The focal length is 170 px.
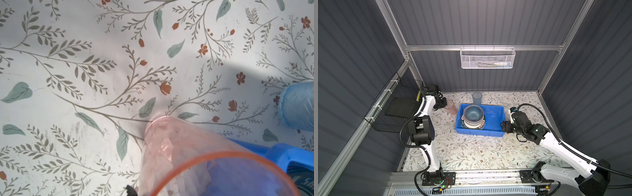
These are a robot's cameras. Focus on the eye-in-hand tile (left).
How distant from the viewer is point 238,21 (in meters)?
0.26

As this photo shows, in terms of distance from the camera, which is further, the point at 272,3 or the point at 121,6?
the point at 272,3

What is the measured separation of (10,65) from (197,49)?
0.749 feet

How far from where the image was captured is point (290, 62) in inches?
11.38

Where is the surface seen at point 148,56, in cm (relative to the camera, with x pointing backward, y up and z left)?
(-21.8, 4.9, 1.2)

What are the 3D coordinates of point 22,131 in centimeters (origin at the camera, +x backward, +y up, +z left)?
(-17.1, -3.5, 15.2)

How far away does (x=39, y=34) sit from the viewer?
180 mm

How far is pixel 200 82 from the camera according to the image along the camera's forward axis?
0.789 feet

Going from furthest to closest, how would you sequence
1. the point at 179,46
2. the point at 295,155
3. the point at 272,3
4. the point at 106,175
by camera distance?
the point at 272,3 > the point at 179,46 > the point at 106,175 > the point at 295,155

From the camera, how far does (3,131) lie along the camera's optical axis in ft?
0.54

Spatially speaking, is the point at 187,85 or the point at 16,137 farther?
the point at 187,85

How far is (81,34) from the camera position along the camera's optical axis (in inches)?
7.64

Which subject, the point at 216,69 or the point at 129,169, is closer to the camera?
the point at 129,169

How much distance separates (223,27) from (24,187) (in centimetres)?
31.8

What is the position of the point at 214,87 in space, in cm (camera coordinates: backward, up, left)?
(-24.7, 1.2, -8.0)

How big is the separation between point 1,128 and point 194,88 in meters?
0.24

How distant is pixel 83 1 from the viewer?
0.642ft

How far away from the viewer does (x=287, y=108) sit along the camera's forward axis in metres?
0.27

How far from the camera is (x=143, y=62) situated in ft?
0.71

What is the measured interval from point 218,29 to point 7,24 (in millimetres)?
260

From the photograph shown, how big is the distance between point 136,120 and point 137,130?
1.2 centimetres

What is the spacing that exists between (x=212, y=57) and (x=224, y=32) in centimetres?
3.9

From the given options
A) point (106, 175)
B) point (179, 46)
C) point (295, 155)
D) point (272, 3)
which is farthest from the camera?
point (272, 3)
